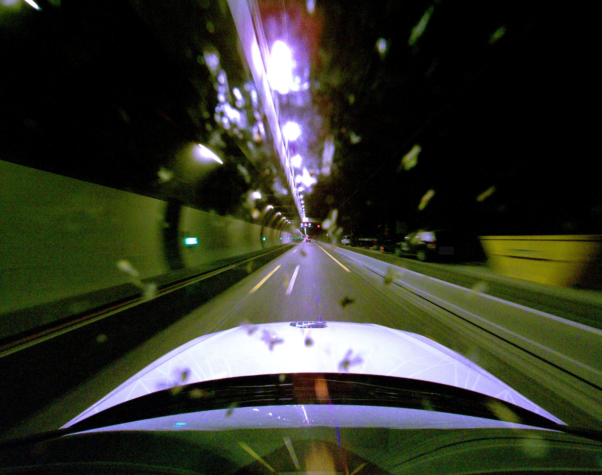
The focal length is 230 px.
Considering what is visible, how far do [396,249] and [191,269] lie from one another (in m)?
13.9

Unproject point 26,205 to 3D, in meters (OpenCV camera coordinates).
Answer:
(-6.12, -0.66, 4.95)

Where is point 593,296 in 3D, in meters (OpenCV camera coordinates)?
(7.08, 1.46, 5.53)

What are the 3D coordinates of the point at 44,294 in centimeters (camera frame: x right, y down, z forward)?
(-586, 131, 507)

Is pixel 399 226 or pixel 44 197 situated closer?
pixel 44 197

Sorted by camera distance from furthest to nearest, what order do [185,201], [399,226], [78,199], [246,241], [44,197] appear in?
[246,241] > [399,226] > [185,201] > [78,199] > [44,197]

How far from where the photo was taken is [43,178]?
16.8ft

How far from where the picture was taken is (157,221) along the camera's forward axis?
9.21m

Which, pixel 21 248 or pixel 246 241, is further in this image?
pixel 246 241

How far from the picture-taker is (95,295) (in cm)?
578

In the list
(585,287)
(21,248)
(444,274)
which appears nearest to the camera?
(21,248)

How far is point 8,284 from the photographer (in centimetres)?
454

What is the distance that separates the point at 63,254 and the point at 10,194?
167 cm

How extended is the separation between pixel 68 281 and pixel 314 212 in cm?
5366

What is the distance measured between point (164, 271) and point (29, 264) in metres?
4.35

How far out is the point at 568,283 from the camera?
6.56 m

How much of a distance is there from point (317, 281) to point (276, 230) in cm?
3584

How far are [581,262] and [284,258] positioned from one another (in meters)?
13.9

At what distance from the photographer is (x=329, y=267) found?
37.2 feet

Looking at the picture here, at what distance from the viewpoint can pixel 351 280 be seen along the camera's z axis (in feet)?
25.9

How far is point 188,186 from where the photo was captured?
1054 centimetres

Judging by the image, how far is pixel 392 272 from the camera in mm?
7641
